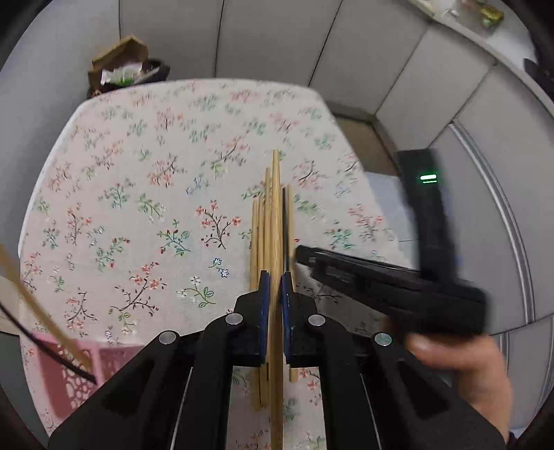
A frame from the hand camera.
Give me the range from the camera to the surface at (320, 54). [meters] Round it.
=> 0.63 meters
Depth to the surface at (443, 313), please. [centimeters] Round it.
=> 8 centimeters
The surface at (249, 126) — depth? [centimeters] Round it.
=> 32 centimeters
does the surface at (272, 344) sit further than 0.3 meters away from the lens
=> No
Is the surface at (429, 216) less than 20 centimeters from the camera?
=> Yes
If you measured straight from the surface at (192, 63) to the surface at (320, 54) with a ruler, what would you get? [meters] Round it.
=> 0.51 meters
